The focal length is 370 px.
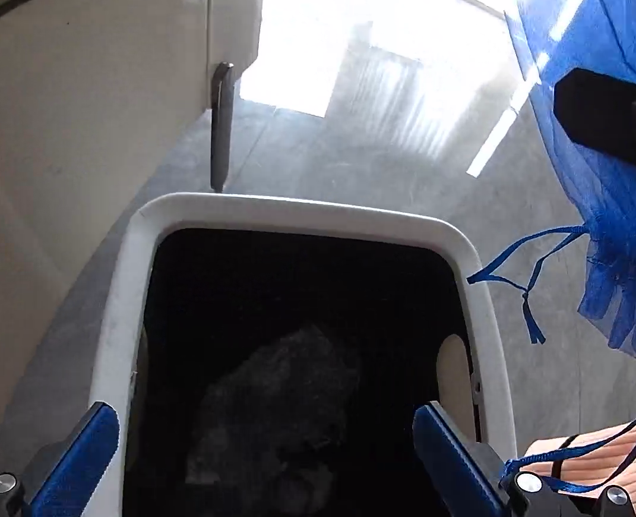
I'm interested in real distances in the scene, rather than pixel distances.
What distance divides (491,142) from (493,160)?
9.3cm

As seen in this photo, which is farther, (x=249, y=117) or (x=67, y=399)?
(x=249, y=117)

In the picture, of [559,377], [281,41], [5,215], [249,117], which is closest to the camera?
[5,215]

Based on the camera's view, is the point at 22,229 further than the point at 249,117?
No

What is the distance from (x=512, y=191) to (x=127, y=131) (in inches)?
32.83

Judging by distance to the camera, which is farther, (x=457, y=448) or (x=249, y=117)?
(x=249, y=117)

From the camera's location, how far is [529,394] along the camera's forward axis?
50.8 centimetres

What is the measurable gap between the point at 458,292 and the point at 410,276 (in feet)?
0.115

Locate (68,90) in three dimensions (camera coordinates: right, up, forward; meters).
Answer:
(-0.154, 0.117, 0.179)

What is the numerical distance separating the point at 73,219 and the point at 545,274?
2.639 ft

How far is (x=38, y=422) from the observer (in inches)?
12.49

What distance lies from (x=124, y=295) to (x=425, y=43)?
162.8 cm

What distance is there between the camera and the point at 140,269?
0.157 metres

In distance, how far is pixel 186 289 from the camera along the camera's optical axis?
22.0 centimetres

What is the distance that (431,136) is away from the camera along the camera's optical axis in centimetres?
83.7

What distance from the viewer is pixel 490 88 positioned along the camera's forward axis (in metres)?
1.221

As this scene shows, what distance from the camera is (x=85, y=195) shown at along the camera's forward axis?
9.61 inches

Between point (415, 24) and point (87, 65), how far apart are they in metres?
1.799

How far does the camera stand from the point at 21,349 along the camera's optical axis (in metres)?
0.203

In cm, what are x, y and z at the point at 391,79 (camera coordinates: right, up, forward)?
(23.3, 53.4, 98.8)

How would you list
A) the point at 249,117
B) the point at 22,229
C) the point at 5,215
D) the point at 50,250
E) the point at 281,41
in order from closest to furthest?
the point at 5,215 → the point at 22,229 → the point at 50,250 → the point at 249,117 → the point at 281,41

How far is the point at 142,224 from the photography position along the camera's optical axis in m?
0.169

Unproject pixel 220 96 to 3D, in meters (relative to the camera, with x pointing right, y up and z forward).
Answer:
(-0.117, 0.212, 0.428)
